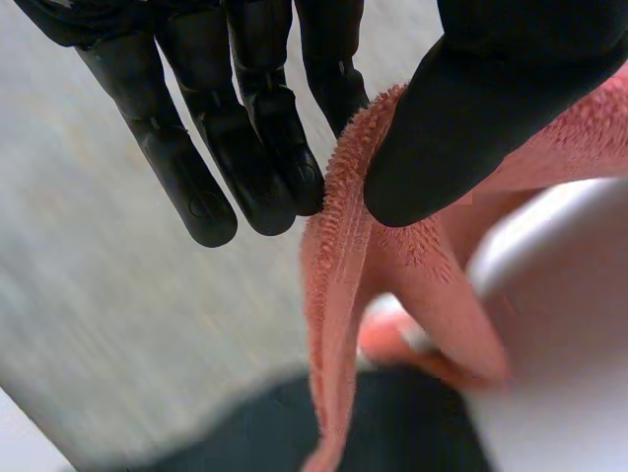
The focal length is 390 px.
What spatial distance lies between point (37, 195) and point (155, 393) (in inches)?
12.48

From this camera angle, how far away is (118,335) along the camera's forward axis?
53.8 cm

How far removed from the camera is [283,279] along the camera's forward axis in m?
0.587

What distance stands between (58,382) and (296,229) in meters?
0.389

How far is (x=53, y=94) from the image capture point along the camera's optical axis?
52.7 cm

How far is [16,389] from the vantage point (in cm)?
51.0

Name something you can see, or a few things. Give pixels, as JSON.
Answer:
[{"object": "dark cloth", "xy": [393, 429]}]

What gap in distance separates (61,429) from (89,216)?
0.291 meters

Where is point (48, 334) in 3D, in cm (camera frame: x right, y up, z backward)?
(-35.9, -13.3, -52.0)

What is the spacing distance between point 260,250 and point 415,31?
1.457ft

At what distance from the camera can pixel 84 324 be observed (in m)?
0.529

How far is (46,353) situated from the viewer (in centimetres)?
51.9

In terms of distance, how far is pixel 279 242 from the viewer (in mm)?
587

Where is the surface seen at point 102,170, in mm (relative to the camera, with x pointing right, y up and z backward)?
(-295, 91, -538)

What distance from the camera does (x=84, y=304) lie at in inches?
20.85
